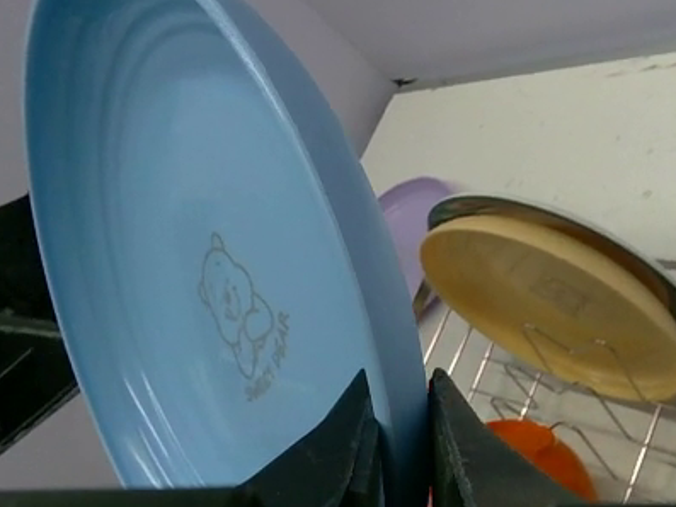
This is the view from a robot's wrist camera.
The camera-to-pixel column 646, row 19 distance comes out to 64.8 cm.
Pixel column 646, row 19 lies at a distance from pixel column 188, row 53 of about 61.0 cm.
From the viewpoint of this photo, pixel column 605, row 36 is 69.5 cm away.
